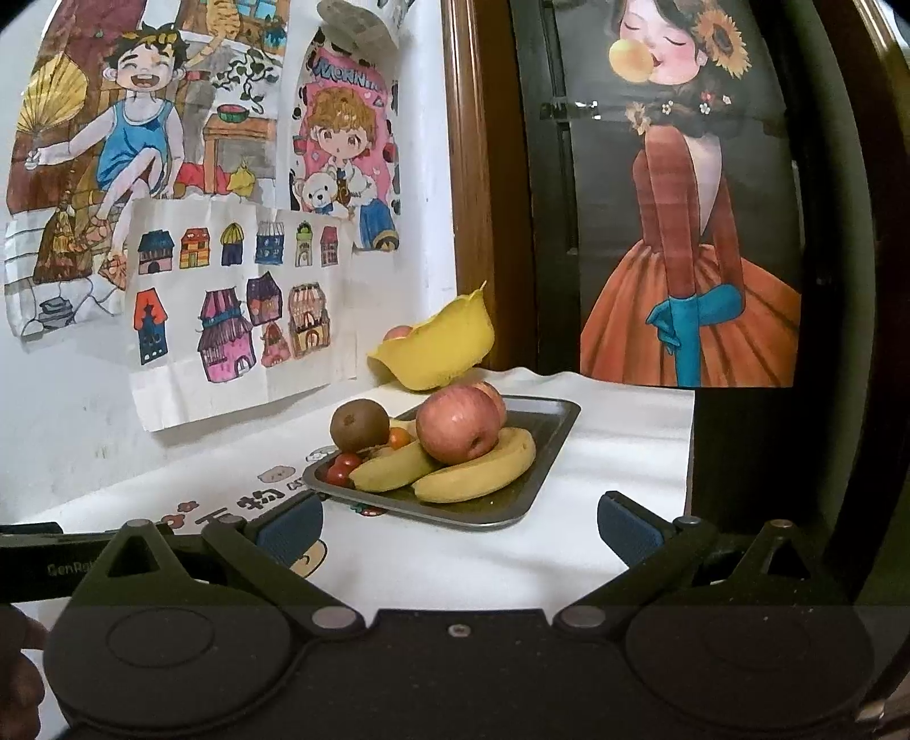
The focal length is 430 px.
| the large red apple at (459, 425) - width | 0.07 meters |
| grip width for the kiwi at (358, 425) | 0.06 meters |
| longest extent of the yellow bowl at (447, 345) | 0.17 meters |
